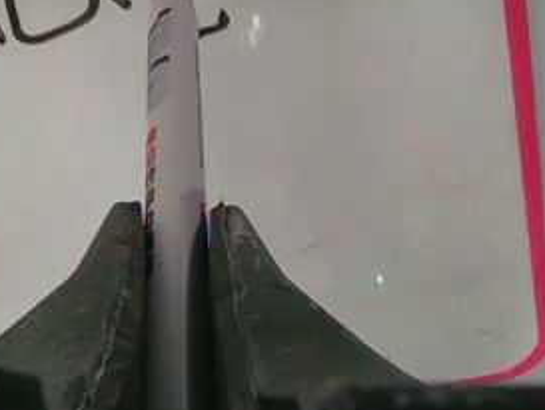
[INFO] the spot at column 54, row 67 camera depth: 22.8 centimeters.
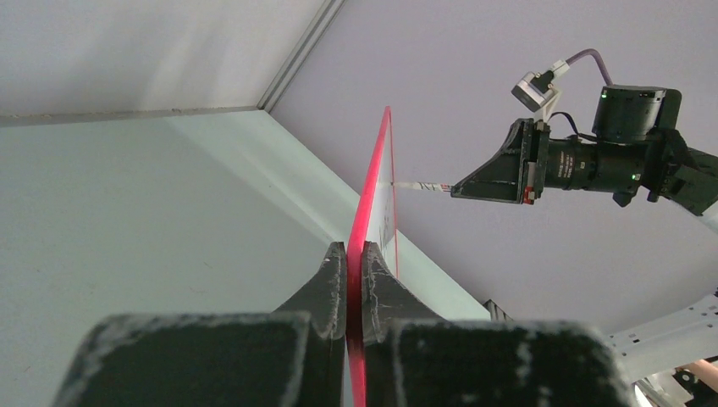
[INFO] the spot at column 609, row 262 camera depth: 77.9 centimeters.
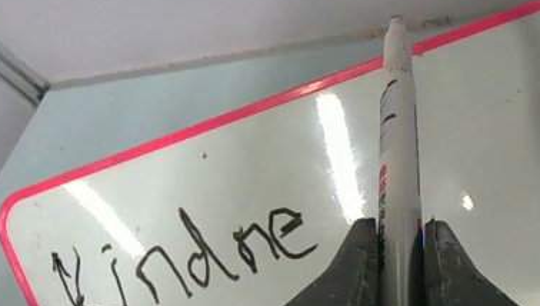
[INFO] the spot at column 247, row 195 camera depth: 34.7 centimeters.
